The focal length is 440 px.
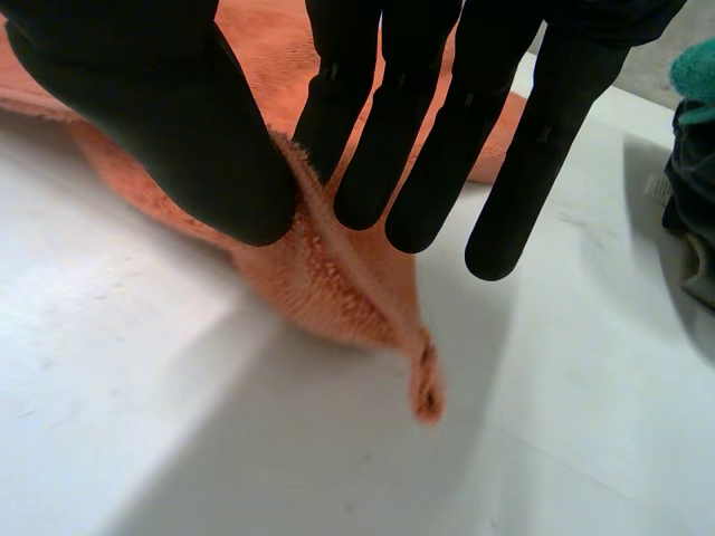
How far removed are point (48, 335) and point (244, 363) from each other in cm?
5.9

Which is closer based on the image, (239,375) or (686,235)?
(239,375)

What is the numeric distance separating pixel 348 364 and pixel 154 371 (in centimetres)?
6.0

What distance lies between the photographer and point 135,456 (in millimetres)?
117

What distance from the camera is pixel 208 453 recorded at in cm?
12.1

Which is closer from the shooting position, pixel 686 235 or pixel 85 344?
pixel 85 344

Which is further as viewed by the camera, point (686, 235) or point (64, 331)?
point (686, 235)

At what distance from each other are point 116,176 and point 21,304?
5.9 cm

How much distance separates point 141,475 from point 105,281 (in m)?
0.07

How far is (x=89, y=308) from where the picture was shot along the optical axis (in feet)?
0.46

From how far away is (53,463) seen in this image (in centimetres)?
11.2

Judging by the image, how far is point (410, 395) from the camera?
0.473 ft

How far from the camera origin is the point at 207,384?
5.25 inches

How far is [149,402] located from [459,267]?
0.13 metres

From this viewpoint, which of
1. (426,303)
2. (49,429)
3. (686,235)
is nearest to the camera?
(49,429)

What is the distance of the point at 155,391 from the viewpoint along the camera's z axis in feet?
0.42

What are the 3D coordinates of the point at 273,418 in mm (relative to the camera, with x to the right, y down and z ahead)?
(-24, 46, 130)

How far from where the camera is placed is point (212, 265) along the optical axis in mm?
160

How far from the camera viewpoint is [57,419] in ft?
0.39

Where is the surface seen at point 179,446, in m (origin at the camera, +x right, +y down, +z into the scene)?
(-0.048, 0.050, 0.121)

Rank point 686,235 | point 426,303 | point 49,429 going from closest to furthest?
point 49,429 → point 426,303 → point 686,235

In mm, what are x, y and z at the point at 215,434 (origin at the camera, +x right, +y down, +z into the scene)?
(-39, 48, 124)
